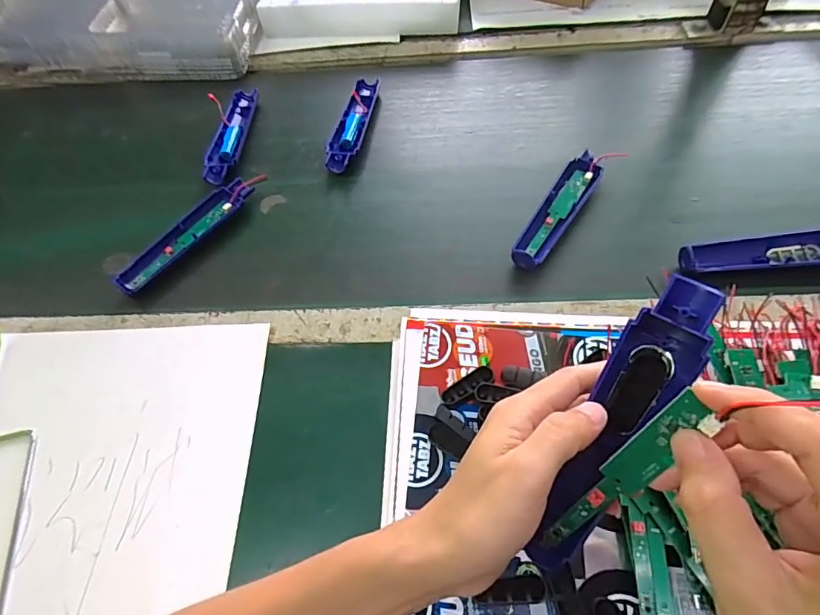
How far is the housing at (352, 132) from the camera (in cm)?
59.9
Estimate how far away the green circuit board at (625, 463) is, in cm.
24.2
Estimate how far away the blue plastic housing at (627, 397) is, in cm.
25.7
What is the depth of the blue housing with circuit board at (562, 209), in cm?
50.6
